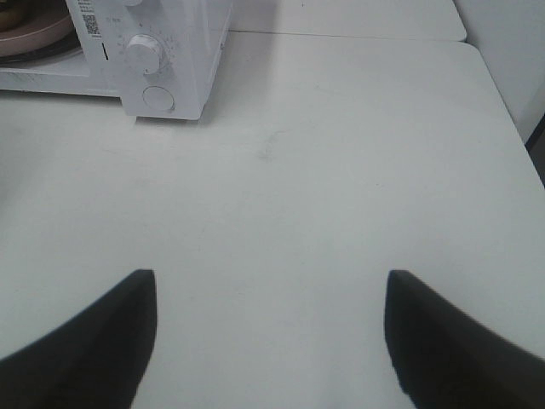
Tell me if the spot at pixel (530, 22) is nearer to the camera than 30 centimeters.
No
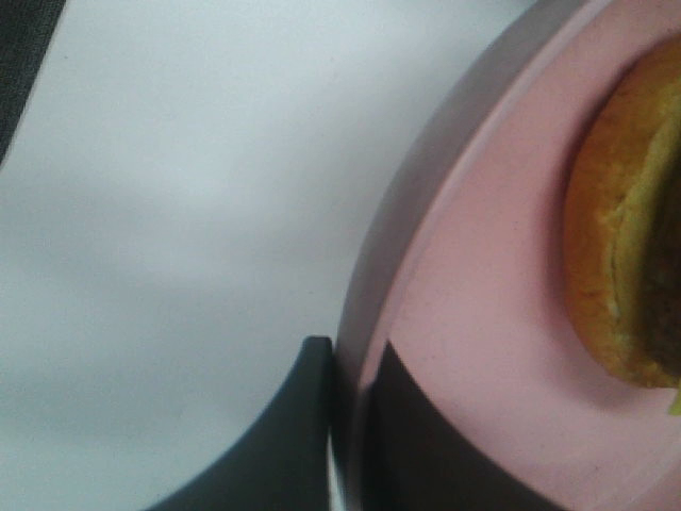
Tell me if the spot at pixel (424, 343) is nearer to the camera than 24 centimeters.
Yes
